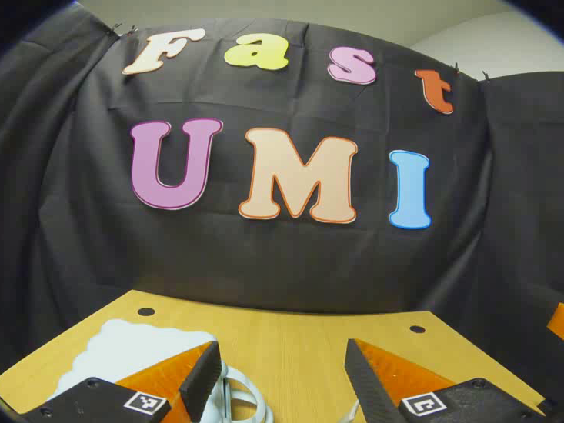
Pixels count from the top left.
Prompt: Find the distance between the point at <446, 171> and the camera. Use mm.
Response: 684 mm

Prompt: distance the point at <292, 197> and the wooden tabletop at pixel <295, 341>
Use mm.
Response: 422 mm

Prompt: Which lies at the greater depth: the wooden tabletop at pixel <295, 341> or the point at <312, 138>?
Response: the point at <312, 138>

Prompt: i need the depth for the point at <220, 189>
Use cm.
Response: 64.2 cm

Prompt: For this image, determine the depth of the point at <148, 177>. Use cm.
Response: 62.2 cm

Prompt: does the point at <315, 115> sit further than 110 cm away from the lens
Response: no

